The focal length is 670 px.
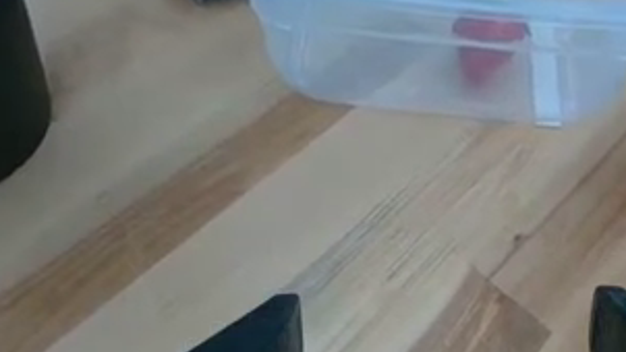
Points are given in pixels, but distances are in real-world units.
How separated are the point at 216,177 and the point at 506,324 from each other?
136 mm

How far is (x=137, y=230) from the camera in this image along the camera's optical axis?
0.929 ft

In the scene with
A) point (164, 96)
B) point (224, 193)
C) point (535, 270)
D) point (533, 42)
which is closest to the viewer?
point (533, 42)

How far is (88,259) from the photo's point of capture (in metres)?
0.277

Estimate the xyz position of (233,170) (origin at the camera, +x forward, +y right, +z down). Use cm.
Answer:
(29.7, -3.4, -0.2)

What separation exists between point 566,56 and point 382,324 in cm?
12.4

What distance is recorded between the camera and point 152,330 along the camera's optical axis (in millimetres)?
260

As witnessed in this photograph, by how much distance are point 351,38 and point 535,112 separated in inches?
3.73

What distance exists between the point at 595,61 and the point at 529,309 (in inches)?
3.93

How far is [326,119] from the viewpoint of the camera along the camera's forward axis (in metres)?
0.310

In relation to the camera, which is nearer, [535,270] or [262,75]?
[535,270]

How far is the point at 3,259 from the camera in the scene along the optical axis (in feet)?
0.916

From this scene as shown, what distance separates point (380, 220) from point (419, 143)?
4.3 cm

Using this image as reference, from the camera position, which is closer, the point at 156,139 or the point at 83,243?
the point at 83,243

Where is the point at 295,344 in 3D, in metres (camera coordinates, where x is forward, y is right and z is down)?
(0.098, -0.002, 0.025)

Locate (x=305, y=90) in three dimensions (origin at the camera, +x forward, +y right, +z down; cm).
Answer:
(30.7, -0.2, -3.9)

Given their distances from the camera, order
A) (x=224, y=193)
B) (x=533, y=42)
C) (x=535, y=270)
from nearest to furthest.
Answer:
(x=533, y=42)
(x=535, y=270)
(x=224, y=193)

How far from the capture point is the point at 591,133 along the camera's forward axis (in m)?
0.299

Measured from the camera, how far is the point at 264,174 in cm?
29.5

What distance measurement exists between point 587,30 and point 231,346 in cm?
19.7

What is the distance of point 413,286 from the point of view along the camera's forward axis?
0.864 ft

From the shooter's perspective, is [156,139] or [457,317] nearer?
[457,317]

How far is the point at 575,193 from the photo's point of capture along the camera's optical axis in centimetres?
28.3
